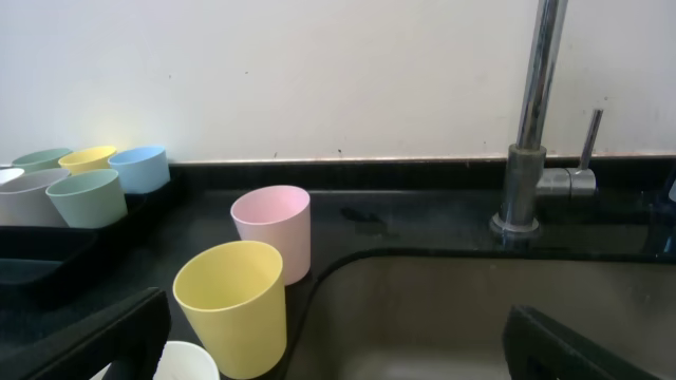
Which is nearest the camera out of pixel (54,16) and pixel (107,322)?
pixel (107,322)
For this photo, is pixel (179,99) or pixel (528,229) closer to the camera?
pixel (528,229)
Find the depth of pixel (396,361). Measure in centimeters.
26.6 cm
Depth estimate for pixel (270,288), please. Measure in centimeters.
22.6 cm
